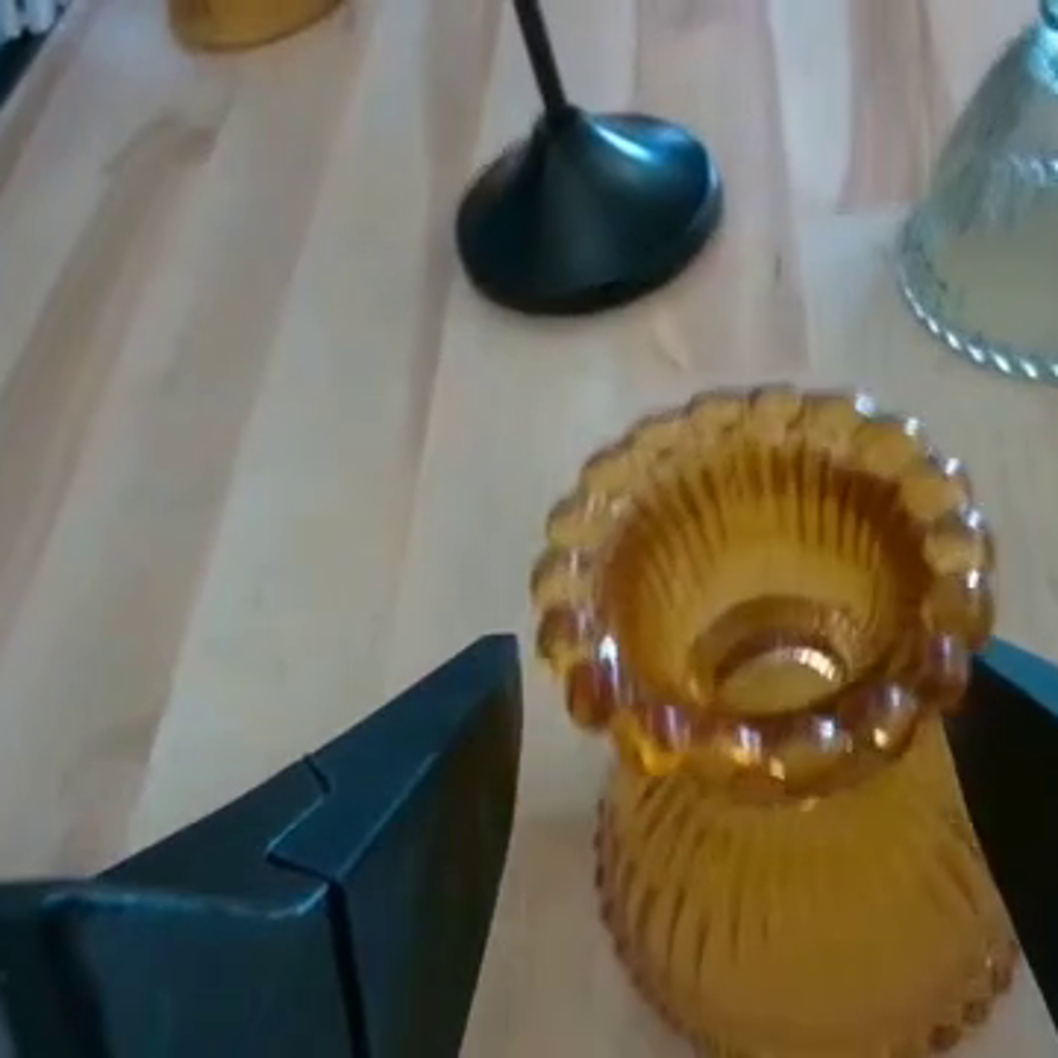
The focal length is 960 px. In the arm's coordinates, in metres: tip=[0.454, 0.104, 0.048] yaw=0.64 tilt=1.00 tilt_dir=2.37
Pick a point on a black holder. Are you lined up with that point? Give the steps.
Black holder: at (592, 210)
Where the gripper would land if lowered vertically: (754, 690)
Error right in the picture ~ -0.036 m
Error up in the picture ~ 0.145 m
Picture right, in the arm's axes = (cos(yaw), sin(yaw)) = (cos(0.64), sin(0.64)) = (0.802, 0.597)
Picture up, in the arm's axes = (-sin(yaw), cos(yaw)) = (-0.597, 0.802)
Move = error right * picture right + error up * picture up = -0.036 * (0.802, 0.597) + 0.145 * (-0.597, 0.802) = (-0.115, 0.095) m
Target = tip + move = (0.454, 0.104) + (-0.115, 0.095) = (0.339, 0.199) m
Distance to move = sqrt((-0.115)**2 + 0.095**2) = 0.149 m
Lined up (within 0.02 m)? 0.149 >= 0.02, so no
